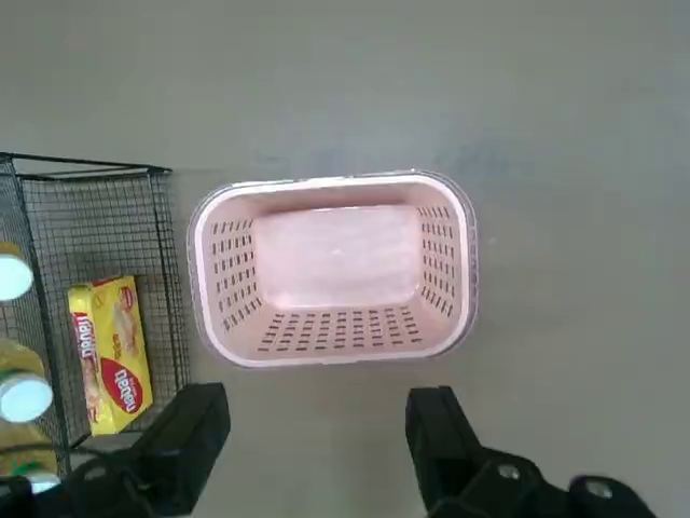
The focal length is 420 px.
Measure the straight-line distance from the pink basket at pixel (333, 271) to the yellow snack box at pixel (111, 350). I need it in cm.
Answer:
31.8 centimeters
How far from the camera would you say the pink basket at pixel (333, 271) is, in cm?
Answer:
60.3 centimeters
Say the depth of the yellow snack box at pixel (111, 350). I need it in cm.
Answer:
55.5 centimeters
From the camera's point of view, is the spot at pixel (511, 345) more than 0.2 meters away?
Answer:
Yes
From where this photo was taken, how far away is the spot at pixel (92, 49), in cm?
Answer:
57.3 centimeters
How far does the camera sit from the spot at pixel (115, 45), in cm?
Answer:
57.2 centimeters
